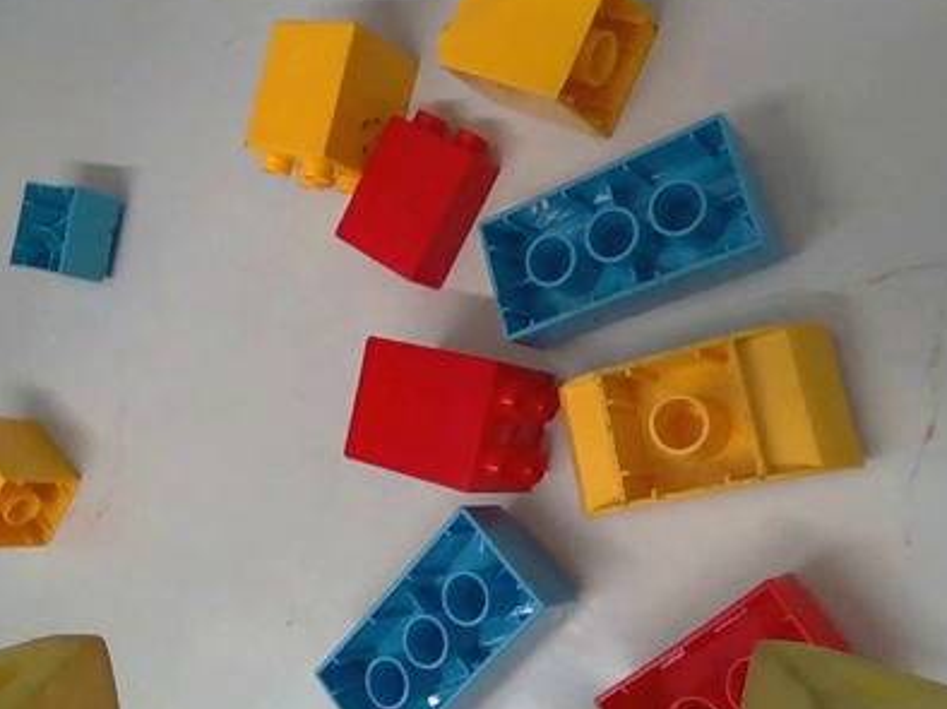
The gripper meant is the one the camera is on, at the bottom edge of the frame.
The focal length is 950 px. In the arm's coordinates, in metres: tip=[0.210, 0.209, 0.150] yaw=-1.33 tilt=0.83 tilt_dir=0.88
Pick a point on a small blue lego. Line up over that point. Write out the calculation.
Small blue lego: at (66, 229)
Going straight down, the gripper lands at: (741, 598)
Gap right in the image ≈ -0.227 m
Gap up in the image ≈ 0.113 m
Image right, in the arm's axes = (cos(yaw), sin(yaw)) = (cos(-1.33), sin(-1.33)) = (0.238, -0.971)
Image up, in the arm's axes = (-sin(yaw), cos(yaw)) = (0.971, 0.238)
Move = gap right × image right + gap up × image up = -0.227 × (0.238, -0.971) + 0.113 × (0.971, 0.238) = (0.056, 0.247) m
New position = tip + move = (0.210, 0.209) + (0.056, 0.247) = (0.266, 0.456) m
Length of the move = √(0.056² + 0.247²) = 0.253 m
Already lined up (within 0.02 m)? 0.253 ≥ 0.02, so no
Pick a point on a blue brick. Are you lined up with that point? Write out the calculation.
Blue brick: at (669, 222)
Going straight down, the gripper lands at: (741, 598)
Gap right in the image ≈ -0.014 m
Gap up in the image ≈ 0.082 m
Image right, in the arm's axes = (cos(yaw), sin(yaw)) = (cos(-1.33), sin(-1.33)) = (0.238, -0.971)
Image up, in the arm's axes = (-sin(yaw), cos(yaw)) = (0.971, 0.238)
Move = gap right × image right + gap up × image up = -0.014 × (0.238, -0.971) + 0.082 × (0.971, 0.238) = (0.076, 0.033) m
New position = tip + move = (0.210, 0.209) + (0.076, 0.033) = (0.286, 0.242) m
Length of the move = √(0.076² + 0.033²) = 0.083 m
Lined up (within 0.02 m)? 0.083 ≥ 0.02, so no
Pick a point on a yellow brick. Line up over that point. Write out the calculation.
Yellow brick: at (551, 37)
Going straight down, the gripper lands at: (741, 598)
Gap right in the image ≈ -0.035 m
Gap up in the image ≈ 0.126 m
Image right, in the arm's axes = (cos(yaw), sin(yaw)) = (cos(-1.33), sin(-1.33)) = (0.238, -0.971)
Image up, in the arm's axes = (-sin(yaw), cos(yaw)) = (0.971, 0.238)
Move = gap right × image right + gap up × image up = -0.035 × (0.238, -0.971) + 0.126 × (0.971, 0.238) = (0.114, 0.064) m
New position = tip + move = (0.210, 0.209) + (0.114, 0.064) = (0.324, 0.273) m
Length of the move = √(0.114² + 0.064²) = 0.131 m
Already lined up (within 0.02 m)? 0.131 ≥ 0.02, so no
